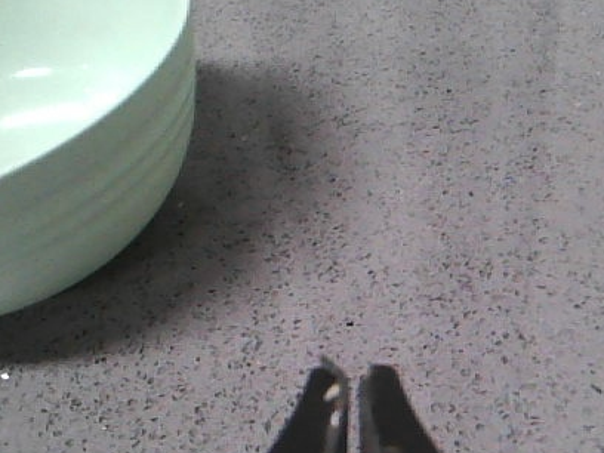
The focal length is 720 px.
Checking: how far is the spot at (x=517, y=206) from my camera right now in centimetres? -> 29.9
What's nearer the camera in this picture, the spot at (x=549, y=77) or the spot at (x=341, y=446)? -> spot at (x=341, y=446)
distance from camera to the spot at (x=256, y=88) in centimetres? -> 39.3
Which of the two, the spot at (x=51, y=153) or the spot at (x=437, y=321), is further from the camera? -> spot at (x=437, y=321)
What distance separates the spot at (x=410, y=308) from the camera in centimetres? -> 27.0
